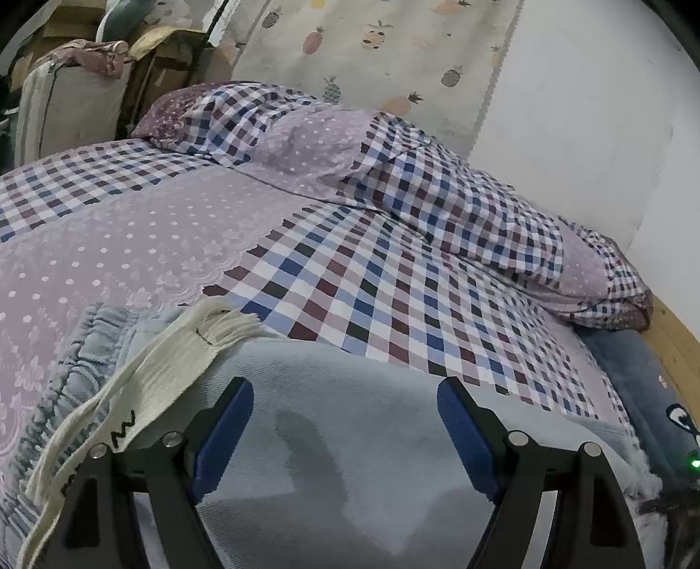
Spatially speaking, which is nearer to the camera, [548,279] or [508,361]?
[508,361]

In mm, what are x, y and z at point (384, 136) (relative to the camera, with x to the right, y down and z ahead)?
(83, -358, 616)

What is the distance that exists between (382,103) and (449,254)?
72.8 centimetres

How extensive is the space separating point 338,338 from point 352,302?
68 millimetres

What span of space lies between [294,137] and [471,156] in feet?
2.485

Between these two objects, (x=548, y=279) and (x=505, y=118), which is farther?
(x=505, y=118)

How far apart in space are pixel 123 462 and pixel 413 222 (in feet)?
2.191

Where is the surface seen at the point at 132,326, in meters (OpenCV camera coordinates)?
(-0.124, 0.022, 0.127)

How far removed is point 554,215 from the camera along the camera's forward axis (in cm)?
84.7

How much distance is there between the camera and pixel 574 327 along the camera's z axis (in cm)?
75.5

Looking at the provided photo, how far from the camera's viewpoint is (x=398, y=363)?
0.276 metres

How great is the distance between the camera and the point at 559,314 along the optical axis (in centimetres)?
70.0

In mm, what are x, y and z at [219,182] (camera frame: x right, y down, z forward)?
(-236, -190, 460)

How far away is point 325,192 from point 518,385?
510mm

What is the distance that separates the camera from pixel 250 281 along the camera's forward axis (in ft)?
0.933

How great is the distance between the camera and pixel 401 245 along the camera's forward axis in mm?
534

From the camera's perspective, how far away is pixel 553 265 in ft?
2.106

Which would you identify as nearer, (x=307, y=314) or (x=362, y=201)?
(x=307, y=314)

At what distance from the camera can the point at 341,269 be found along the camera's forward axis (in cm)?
37.3

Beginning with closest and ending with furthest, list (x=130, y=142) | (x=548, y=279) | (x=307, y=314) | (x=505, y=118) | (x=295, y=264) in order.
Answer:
(x=307, y=314) → (x=295, y=264) → (x=130, y=142) → (x=548, y=279) → (x=505, y=118)

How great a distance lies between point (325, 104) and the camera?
0.706m

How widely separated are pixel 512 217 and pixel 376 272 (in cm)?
49.1

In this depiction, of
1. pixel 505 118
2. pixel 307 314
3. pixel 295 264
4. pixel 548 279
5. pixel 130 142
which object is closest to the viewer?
pixel 307 314
